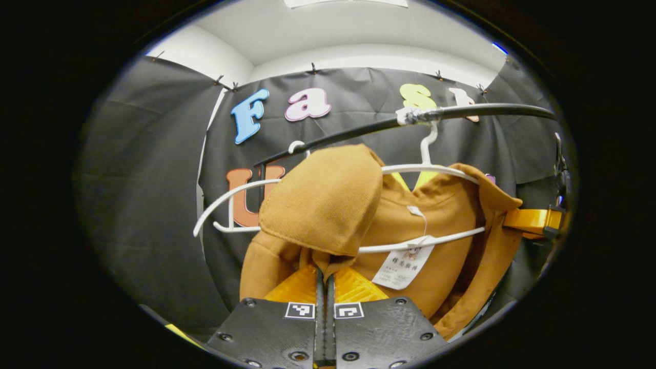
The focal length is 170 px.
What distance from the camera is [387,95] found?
0.598m

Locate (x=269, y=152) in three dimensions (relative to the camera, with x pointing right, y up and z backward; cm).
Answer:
(-24.5, 17.4, -64.7)

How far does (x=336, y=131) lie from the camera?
61.8 cm

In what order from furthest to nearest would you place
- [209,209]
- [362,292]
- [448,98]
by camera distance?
[448,98]
[209,209]
[362,292]

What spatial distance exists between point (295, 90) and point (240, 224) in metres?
0.764

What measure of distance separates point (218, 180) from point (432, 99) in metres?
1.104

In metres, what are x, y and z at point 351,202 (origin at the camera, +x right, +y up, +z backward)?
(0.016, -0.010, -0.108)

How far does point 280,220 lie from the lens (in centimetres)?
9.3

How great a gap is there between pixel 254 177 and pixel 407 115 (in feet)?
2.072

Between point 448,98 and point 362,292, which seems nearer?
point 362,292

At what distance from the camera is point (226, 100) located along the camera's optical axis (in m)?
0.688

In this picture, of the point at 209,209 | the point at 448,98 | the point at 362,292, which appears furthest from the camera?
the point at 448,98

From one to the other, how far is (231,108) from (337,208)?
935 millimetres

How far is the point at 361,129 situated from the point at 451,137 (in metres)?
0.605

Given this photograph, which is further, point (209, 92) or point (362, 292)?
point (209, 92)

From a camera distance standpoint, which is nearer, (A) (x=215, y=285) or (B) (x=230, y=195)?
(B) (x=230, y=195)

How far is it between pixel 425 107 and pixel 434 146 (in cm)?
22.4

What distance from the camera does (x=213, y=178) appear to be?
63.4 cm

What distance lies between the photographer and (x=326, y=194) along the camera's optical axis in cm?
10.3

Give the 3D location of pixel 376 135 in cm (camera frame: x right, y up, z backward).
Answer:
(19.5, 23.8, -59.4)

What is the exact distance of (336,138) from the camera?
0.242m

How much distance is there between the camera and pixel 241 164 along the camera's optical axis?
0.653m

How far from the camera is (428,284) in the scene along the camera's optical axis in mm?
137
